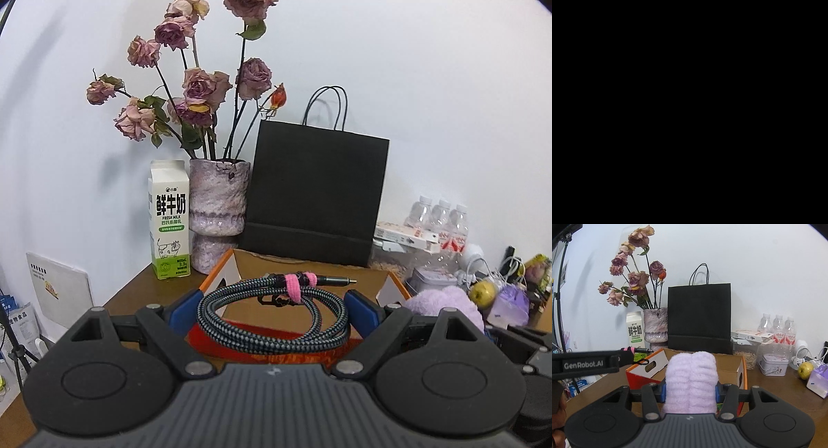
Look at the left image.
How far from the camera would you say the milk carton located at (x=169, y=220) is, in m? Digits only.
0.460
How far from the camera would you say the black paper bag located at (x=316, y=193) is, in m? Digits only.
0.476
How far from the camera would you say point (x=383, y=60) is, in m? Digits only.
0.481
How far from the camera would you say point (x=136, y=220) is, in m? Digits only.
0.634
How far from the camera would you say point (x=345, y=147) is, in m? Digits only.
0.448
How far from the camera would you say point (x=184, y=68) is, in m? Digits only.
0.519
